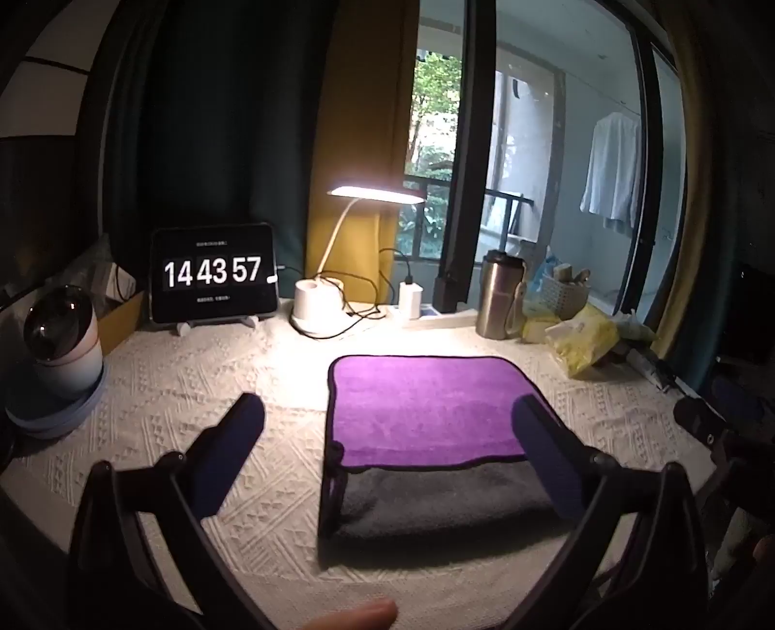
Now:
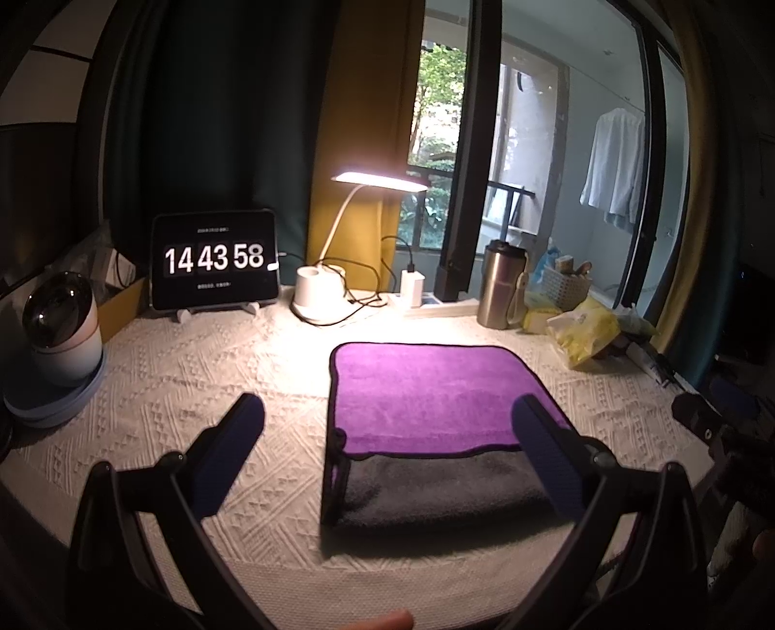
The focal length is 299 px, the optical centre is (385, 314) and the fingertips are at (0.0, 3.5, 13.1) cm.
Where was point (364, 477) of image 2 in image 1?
[360, 489]
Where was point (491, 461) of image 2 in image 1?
[488, 473]
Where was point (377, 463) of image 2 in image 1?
[373, 475]
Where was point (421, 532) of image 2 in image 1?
[417, 543]
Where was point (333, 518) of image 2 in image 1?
[329, 530]
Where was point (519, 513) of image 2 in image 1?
[516, 524]
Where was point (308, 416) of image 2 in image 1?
[306, 429]
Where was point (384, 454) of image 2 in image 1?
[381, 467]
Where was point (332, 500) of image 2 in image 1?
[329, 512]
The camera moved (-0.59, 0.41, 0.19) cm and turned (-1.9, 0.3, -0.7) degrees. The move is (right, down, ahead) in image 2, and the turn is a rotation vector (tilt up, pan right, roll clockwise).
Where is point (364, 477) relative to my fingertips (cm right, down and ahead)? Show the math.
In image 1: (360, 489)
Lens distortion: too large to triangulate
Depth by eye ≈ 21.9 cm
Right of the camera ≈ -1.8 cm
Down from the camera ≈ 13.4 cm
Offset = (right, down, depth) - fingertips = (-1.8, 13.4, 21.9) - (0.0, 3.5, 13.1) = (-1.8, 9.9, 8.8) cm
Would the fingertips close on that exact spot? no
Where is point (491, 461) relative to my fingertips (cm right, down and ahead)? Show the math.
In image 1: (488, 473)
Lens distortion: too large to triangulate
Depth by eye ≈ 25.1 cm
Right of the camera ≈ 10.3 cm
Down from the camera ≈ 14.3 cm
Offset = (right, down, depth) - fingertips = (10.3, 14.3, 25.1) - (0.0, 3.5, 13.1) = (10.3, 10.8, 12.0) cm
Would the fingertips close on that exact spot? no
